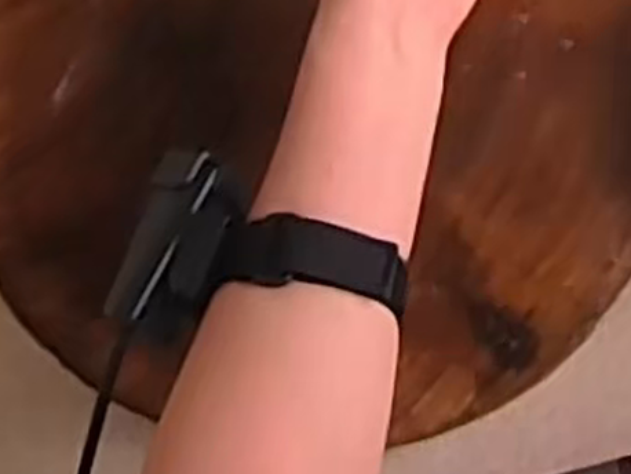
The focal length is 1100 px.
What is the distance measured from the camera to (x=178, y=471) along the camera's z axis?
0.37 metres

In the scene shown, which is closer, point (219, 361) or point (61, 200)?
point (219, 361)

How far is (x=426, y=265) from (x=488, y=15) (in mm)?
126

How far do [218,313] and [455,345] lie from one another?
6.64 inches

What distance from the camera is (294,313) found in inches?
15.23

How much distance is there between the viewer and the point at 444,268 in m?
0.53

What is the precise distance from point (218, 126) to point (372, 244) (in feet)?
0.60

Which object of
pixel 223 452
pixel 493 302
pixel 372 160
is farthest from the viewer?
pixel 493 302

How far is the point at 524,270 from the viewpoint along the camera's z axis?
1.736ft

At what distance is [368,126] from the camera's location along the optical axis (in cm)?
42.0

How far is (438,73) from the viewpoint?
0.44 meters

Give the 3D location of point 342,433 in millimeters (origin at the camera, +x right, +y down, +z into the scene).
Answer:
(10, 68, 384)

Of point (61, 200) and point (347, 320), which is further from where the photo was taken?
point (61, 200)

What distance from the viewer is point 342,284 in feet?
1.29

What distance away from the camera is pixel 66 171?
0.56 m

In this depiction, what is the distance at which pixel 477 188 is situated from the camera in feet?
1.76

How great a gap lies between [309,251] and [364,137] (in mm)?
54

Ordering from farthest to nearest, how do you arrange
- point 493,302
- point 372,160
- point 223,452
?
point 493,302
point 372,160
point 223,452

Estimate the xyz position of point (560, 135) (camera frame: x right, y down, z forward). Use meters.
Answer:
(0.119, -0.049, 0.532)

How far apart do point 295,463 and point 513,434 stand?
223mm

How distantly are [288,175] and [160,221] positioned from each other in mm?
53

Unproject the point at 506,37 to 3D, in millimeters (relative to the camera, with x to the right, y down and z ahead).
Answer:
(93, -97, 534)

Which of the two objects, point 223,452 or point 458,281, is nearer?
point 223,452
